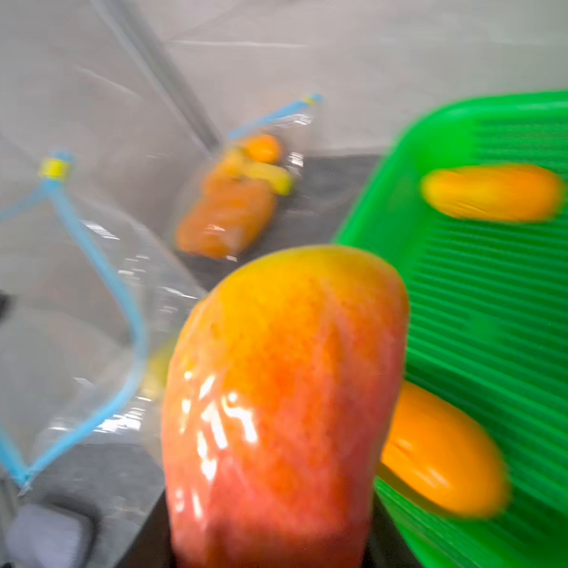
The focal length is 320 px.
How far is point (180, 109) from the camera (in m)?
0.670
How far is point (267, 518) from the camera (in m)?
0.052
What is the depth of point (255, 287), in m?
0.068
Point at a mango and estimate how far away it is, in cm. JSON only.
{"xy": [279, 394], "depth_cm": 5.7}
